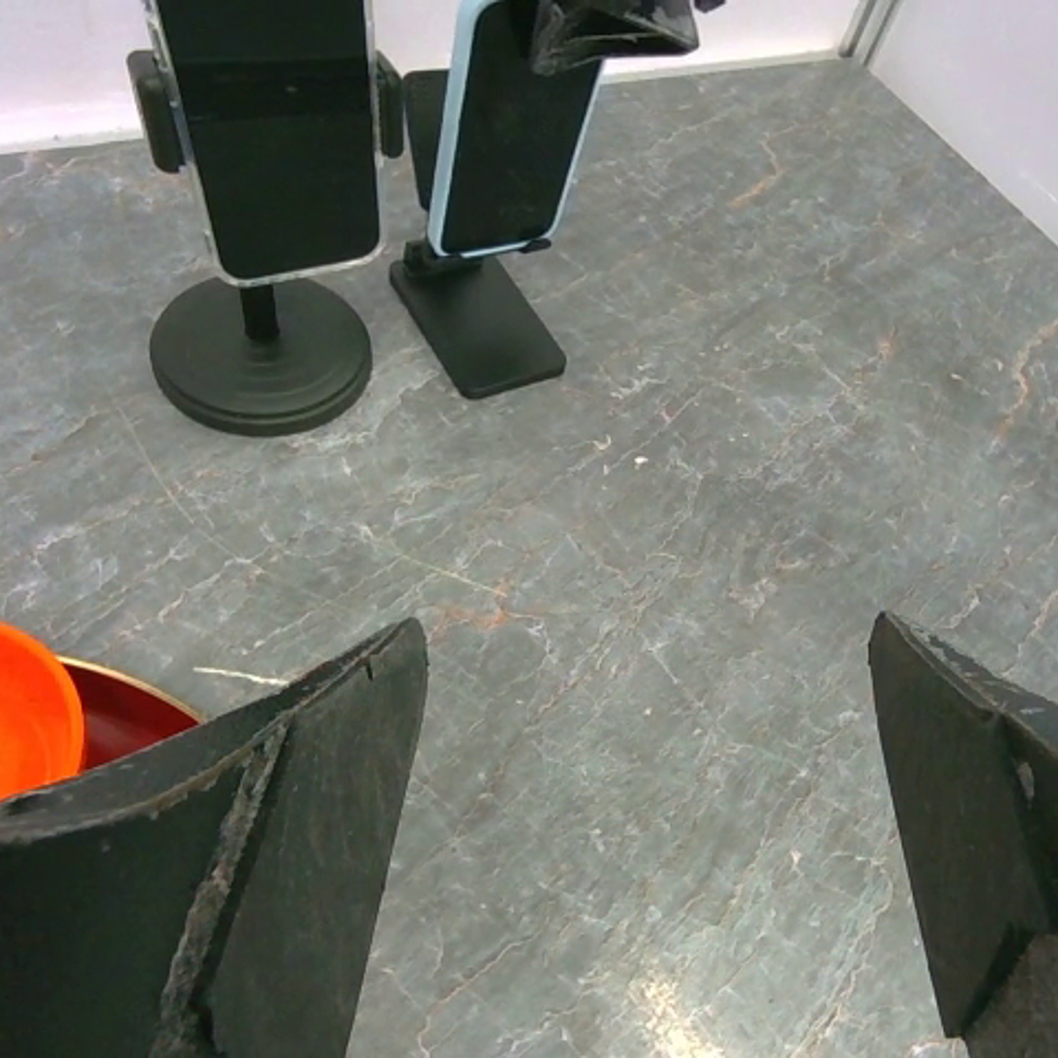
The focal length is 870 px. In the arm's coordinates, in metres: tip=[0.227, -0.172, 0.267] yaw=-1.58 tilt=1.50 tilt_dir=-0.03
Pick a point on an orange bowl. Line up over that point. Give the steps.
Orange bowl: pixel (12, 710)
Where the gripper would land: (507, 932)
Gap right in the image ~ -0.198 m
Gap up in the image ~ 0.063 m
Image right, in the arm's axes = (cos(yaw), sin(yaw)) = (cos(-1.58), sin(-1.58)) = (-0.009, -1.000)
Image up, in the arm's axes = (-sin(yaw), cos(yaw)) = (1.000, -0.009)
Move = gap right * image right + gap up * image up = -0.198 * (-0.009, -1.000) + 0.063 * (1.000, -0.009) = (0.065, 0.197) m
Goal = tip + move = (0.227, -0.172) + (0.065, 0.197) = (0.292, 0.025) m
Length of the move = sqrt(0.065**2 + 0.197**2) = 0.207 m
Lined up before the move (within 0.02 m)? 0.207 >= 0.02, so no
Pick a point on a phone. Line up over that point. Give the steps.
Phone: pixel (510, 122)
Where the gripper would land: (507, 932)
Gap right in the image ~ -0.045 m
Gap up in the image ~ 0.326 m
Image right, in the arm's axes = (cos(yaw), sin(yaw)) = (cos(-1.58), sin(-1.58)) = (-0.009, -1.000)
Image up, in the arm's axes = (-sin(yaw), cos(yaw)) = (1.000, -0.009)
Move = gap right * image right + gap up * image up = -0.045 * (-0.009, -1.000) + 0.326 * (1.000, -0.009) = (0.326, 0.042) m
Goal = tip + move = (0.227, -0.172) + (0.326, 0.042) = (0.553, -0.130) m
Length of the move = sqrt(0.326**2 + 0.042**2) = 0.329 m
Lined up before the move (within 0.02 m)? 0.329 >= 0.02, so no
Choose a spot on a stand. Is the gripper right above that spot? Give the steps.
Stand: pixel (492, 342)
Where the gripper would land: (507, 932)
Gap right in the image ~ -0.041 m
Gap up in the image ~ 0.324 m
Image right, in the arm's axes = (cos(yaw), sin(yaw)) = (cos(-1.58), sin(-1.58)) = (-0.009, -1.000)
Image up, in the arm's axes = (-sin(yaw), cos(yaw)) = (1.000, -0.009)
Move = gap right * image right + gap up * image up = -0.041 * (-0.009, -1.000) + 0.324 * (1.000, -0.009) = (0.324, 0.038) m
Goal = tip + move = (0.227, -0.172) + (0.324, 0.038) = (0.551, -0.134) m
Length of the move = sqrt(0.324**2 + 0.038**2) = 0.326 m
Lined up (within 0.02 m)? 0.326 >= 0.02, so no
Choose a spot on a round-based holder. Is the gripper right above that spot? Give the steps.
Round-based holder: pixel (285, 380)
Where the gripper would land: (507, 932)
Gap right in the image ~ -0.144 m
Gap up in the image ~ 0.262 m
Image right, in the arm's axes = (cos(yaw), sin(yaw)) = (cos(-1.58), sin(-1.58)) = (-0.009, -1.000)
Image up, in the arm's axes = (-sin(yaw), cos(yaw)) = (1.000, -0.009)
Move = gap right * image right + gap up * image up = -0.144 * (-0.009, -1.000) + 0.262 * (1.000, -0.009) = (0.263, 0.142) m
Goal = tip + move = (0.227, -0.172) + (0.263, 0.142) = (0.490, -0.030) m
Length of the move = sqrt(0.263**2 + 0.142**2) = 0.299 m
Lined up (within 0.02 m)? 0.299 >= 0.02, so no
